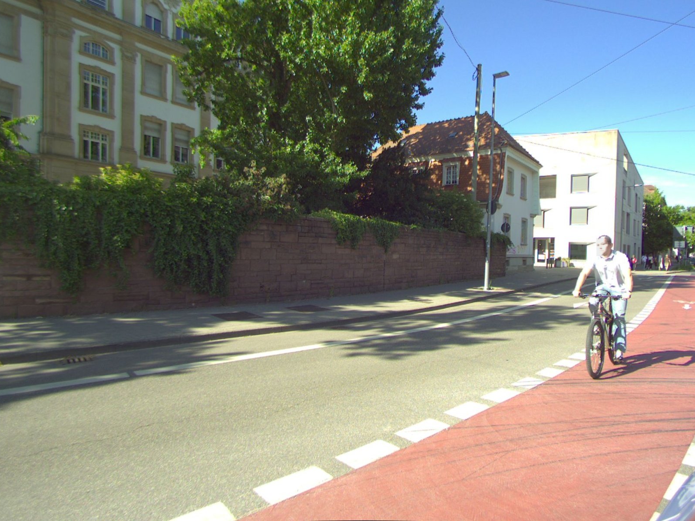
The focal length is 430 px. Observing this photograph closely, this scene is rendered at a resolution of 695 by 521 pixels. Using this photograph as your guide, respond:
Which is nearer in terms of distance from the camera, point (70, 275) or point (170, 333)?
point (170, 333)

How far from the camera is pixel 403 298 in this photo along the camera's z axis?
13608mm

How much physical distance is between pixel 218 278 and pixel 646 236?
75853 mm

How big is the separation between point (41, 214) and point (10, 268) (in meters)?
1.16

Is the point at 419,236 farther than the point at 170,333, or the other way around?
the point at 419,236

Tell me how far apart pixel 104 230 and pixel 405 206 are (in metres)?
12.2

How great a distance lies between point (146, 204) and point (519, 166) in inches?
1046

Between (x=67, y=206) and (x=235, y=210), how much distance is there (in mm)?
3546

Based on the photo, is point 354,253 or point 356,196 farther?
point 356,196

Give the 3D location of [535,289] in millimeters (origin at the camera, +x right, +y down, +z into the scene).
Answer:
(8325, 1241, 18793)

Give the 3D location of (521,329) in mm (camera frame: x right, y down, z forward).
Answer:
(3708, 1417, 9037)

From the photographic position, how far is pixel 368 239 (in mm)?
14869

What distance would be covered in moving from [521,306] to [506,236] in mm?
13043

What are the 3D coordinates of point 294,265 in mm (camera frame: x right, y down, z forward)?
(-1507, 126, 12495)

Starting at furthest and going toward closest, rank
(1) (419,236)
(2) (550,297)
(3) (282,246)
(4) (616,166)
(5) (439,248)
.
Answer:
(4) (616,166)
(5) (439,248)
(1) (419,236)
(2) (550,297)
(3) (282,246)

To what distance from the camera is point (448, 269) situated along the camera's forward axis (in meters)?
19.7

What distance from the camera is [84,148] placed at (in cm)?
3181

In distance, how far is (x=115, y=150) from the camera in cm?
2913

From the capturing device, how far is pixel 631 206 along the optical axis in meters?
50.3

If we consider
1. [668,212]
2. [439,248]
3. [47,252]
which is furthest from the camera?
[668,212]

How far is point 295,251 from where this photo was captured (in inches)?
492

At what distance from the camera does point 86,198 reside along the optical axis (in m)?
9.12

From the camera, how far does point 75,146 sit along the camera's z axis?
27357 mm
